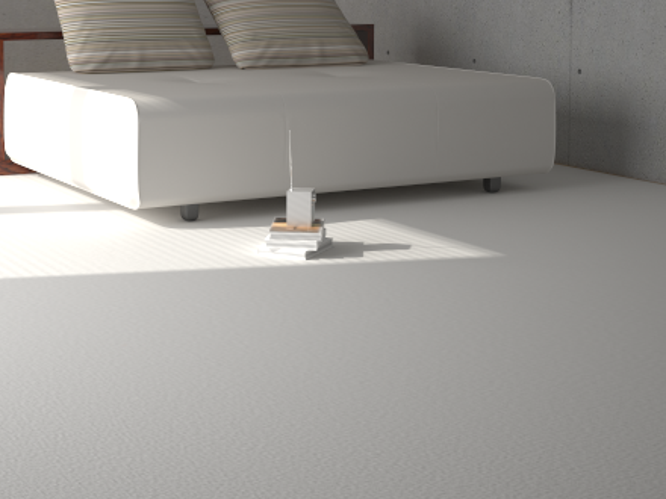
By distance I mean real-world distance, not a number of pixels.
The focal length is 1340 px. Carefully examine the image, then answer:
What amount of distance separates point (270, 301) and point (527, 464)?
1444 mm

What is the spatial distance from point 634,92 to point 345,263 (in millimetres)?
2561

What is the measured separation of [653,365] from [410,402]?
2.46 ft

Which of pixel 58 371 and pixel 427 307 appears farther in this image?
pixel 427 307

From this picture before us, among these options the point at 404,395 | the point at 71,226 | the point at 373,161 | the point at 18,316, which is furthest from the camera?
the point at 373,161

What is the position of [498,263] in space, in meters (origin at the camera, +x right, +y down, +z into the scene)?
(0.58, 0.04, 4.84)

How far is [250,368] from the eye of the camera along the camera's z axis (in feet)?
11.7

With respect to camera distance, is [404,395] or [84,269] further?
[84,269]

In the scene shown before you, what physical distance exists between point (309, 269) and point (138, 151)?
0.96m

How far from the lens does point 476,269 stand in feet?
15.6

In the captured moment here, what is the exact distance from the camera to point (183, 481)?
279 centimetres

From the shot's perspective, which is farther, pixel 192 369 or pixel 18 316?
pixel 18 316

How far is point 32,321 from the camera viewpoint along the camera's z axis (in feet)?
12.9

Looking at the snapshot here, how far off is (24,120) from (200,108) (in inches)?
50.5

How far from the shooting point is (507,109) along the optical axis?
20.2ft

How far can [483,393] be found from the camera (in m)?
3.41

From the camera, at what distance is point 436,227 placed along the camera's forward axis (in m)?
5.47

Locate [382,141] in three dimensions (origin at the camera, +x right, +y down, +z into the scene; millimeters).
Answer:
(211, -467, 5817)

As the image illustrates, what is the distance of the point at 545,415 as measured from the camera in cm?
327

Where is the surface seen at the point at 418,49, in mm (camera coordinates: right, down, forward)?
(524, -1221, 8182)

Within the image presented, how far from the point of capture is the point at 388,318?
13.4 feet

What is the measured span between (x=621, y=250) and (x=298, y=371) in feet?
6.47

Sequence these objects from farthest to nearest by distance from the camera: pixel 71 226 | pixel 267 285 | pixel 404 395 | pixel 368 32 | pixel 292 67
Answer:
pixel 368 32 → pixel 292 67 → pixel 71 226 → pixel 267 285 → pixel 404 395
